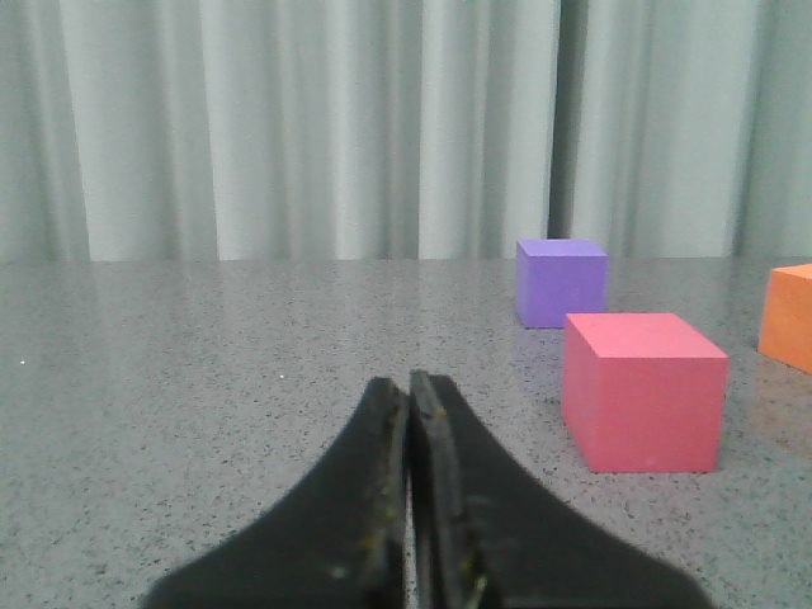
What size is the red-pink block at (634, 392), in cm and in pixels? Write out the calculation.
Actual span ≈ 8.0 cm
Opposite edges: (563, 392), (723, 392)
Span in pixels = 723 - 563 = 160 px
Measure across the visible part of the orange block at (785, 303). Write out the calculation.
Actual span ≈ 6.5 cm
Opposite edges: (785, 268), (785, 362)
Span in pixels = 362 - 268 = 94 px
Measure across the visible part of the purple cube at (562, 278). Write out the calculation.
Actual span ≈ 7.5 cm
Opposite edges: (562, 239), (562, 326)
Span in pixels = 326 - 239 = 87 px
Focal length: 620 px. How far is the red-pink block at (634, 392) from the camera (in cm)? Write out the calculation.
Depth = focal length × actual span / span in pixels = 620 × 8.0 / 160 = 31.0 cm
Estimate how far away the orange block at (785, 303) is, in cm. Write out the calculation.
Depth = focal length × actual span / span in pixels = 620 × 6.5 / 94 = 42.9 cm
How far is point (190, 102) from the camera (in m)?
0.703
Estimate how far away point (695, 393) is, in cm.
29.4
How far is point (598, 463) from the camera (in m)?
0.304
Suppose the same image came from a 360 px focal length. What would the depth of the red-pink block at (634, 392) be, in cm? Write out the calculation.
Depth = focal length × actual span / span in pixels = 360 × 8.0 / 160 = 18.0 cm
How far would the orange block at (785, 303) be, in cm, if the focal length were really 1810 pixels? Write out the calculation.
Depth = focal length × actual span / span in pixels = 1810 × 6.5 / 94 = 125.2 cm
